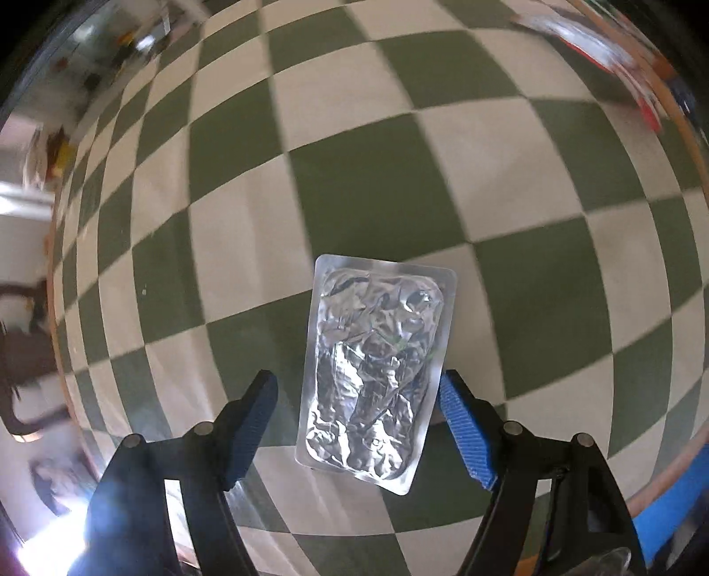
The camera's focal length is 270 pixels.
Assess if the spot at 574,262 is at a larger distance from the camera than the spot at 292,478.
No

What's the z-distance of the spot at 147,204 from the camera?
Roughly 15.3 centimetres

How far do you reckon the spot at 335,234 is from the spot at 255,220?
Roughly 4.6 centimetres

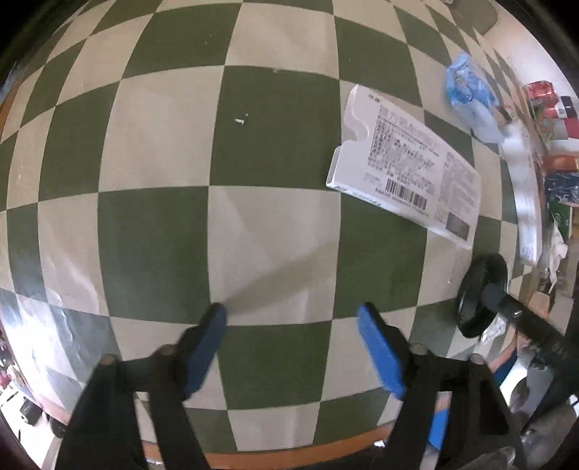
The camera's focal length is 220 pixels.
Assess if the spot at 172,193 is at a larger distance from the camera than the spot at 311,322.
No

What's the z-distance of the spot at 378,417 from the camera?
Roughly 16.8 centimetres

How far do you reckon the spot at 311,322 is from the spot at 383,133?
Roughly 12.8 centimetres

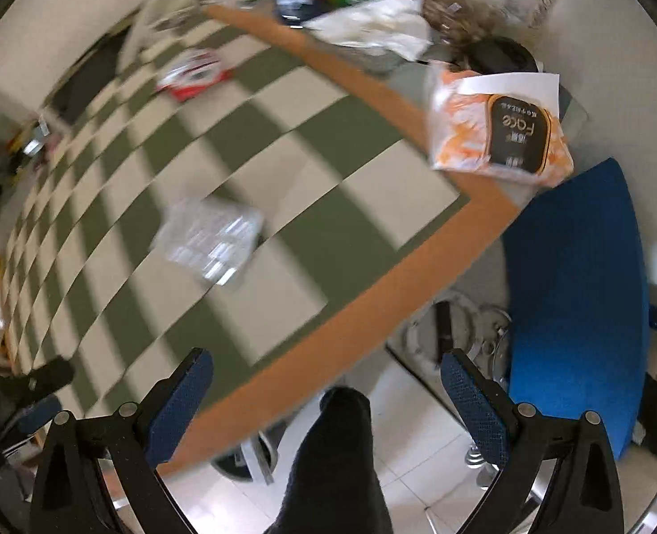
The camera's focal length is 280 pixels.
Assess if the spot at 462,328 is at a larger distance from the camera than the spot at 550,217.
Yes

What's the z-distance of the spot at 283,233 from the camera?
Roughly 23.9 centimetres

How far do you reckon the spot at 250,254 is from the spot at 283,233?
Roughly 3.5 centimetres

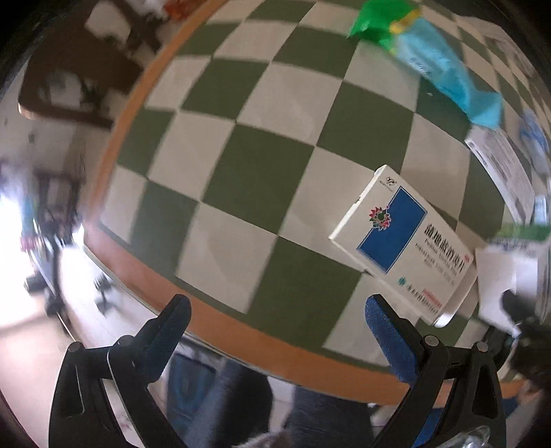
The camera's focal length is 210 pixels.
What's the z-distance of the spot at 321,363 from the camera?
Roughly 14.8 centimetres

How far do you reckon the spot at 228,343 is from the spot at 183,76?
Roughly 26.9 centimetres

